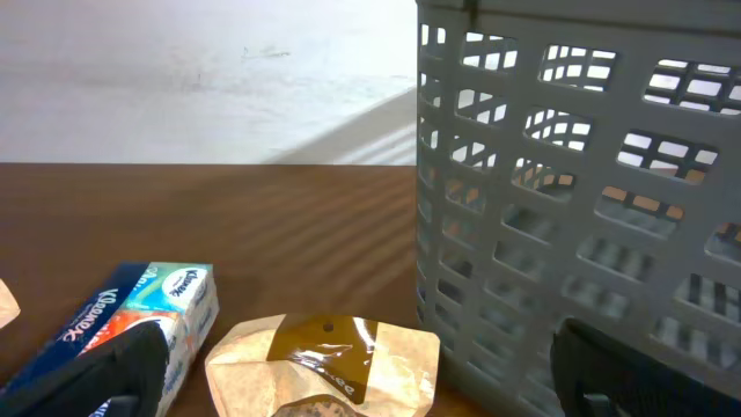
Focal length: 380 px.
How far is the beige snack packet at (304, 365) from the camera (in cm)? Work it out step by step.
Real span ≈ 14.5 cm
Edge pixels: (206, 365), (437, 365)
Span in pixels = 437 - 206 = 231 px
Distance from the camera = focal length · real span / span in pixels = 380 · 14.5 / 231 = 23.9 cm
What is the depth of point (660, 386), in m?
0.062
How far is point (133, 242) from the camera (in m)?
0.405
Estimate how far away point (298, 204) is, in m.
0.501
